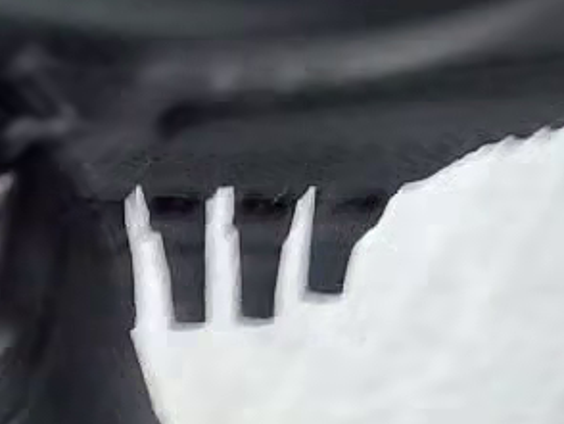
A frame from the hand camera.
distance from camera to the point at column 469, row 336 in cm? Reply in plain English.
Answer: About 61.0 cm from the camera.
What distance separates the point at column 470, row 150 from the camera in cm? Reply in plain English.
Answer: The point at column 470, row 150 sits about 7.3 cm away.
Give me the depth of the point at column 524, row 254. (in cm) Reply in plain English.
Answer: About 61.1 cm.
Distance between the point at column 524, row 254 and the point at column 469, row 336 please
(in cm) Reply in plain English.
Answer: Just about 10.1 cm.
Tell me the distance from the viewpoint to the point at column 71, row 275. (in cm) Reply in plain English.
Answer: It's roughly 6.0 cm from the lens.
